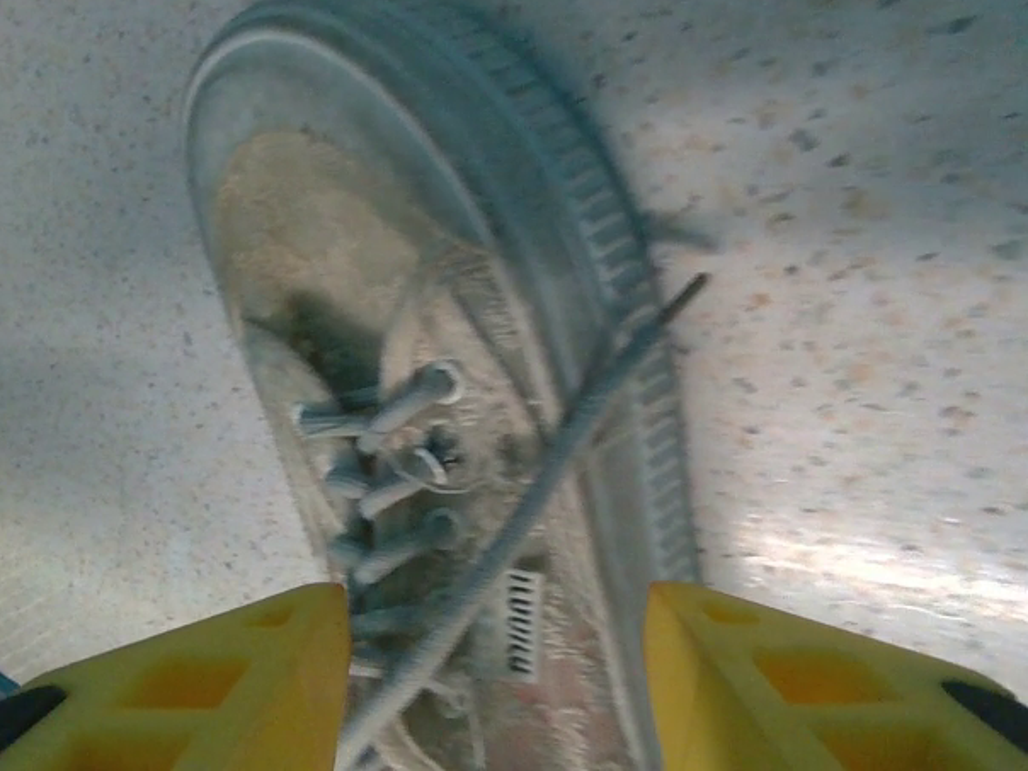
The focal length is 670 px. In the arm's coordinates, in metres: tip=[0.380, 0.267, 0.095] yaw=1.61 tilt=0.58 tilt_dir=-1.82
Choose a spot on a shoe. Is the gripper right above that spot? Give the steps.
Shoe: pixel (424, 242)
Spot straight below the gripper: (628, 476)
Offset right in the picture ~ -0.036 m
Offset up in the picture ~ 0.046 m
Picture right, in the arm's axes = (cos(yaw), sin(yaw)) = (cos(1.61), sin(1.61)) = (-0.039, 0.999)
Picture up, in the arm's axes = (-sin(yaw), cos(yaw)) = (-0.999, -0.039)
Move = offset right * picture right + offset up * picture up = -0.036 * (-0.039, 0.999) + 0.046 * (-0.999, -0.039) = (-0.045, -0.038) m
Target = tip + move = (0.380, 0.267) + (-0.045, -0.038) = (0.335, 0.229) m
Length of the move = sqrt((-0.045)**2 + (-0.038)**2) = 0.059 m
Lined up (within 0.02 m)? 0.059 >= 0.02, so no
